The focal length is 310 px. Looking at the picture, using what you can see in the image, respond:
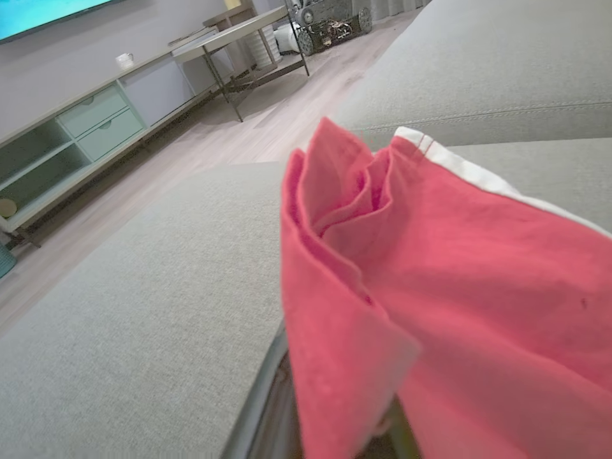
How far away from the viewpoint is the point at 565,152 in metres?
0.254

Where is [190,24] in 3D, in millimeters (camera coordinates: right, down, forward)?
(-959, -1711, 2776)

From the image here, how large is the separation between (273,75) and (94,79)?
1.184m

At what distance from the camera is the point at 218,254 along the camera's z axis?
31.1cm

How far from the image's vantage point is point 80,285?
15.42 inches

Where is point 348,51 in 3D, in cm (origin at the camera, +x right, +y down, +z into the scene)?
(33.6, -139.0, 255.8)

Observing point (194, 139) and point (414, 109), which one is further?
point (194, 139)

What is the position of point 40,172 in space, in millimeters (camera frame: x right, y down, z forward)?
(-1505, -323, 1840)

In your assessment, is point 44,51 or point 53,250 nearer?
point 53,250

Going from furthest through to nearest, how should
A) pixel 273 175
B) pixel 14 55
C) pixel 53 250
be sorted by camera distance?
pixel 14 55 → pixel 53 250 → pixel 273 175

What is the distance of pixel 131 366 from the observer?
0.794ft

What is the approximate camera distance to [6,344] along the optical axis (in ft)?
1.196

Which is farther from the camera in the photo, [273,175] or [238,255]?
[273,175]

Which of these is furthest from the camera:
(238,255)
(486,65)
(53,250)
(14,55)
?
(14,55)

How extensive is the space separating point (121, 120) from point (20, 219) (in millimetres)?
811

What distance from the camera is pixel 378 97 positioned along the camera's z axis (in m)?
0.557

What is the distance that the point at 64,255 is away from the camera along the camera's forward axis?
4.882 ft

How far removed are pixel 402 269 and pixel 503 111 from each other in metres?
0.386

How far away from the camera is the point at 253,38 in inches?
119.26

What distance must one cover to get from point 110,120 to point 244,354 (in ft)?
7.345

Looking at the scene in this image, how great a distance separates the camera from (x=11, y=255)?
161.9 centimetres

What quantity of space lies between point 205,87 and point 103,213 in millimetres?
1336

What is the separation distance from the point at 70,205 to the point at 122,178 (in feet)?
1.207
